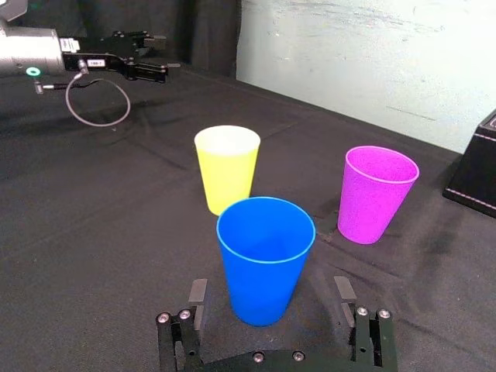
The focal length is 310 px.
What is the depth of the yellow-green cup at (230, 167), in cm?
31.0
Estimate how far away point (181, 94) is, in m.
0.643
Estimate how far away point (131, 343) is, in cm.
21.3
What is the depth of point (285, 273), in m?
0.182
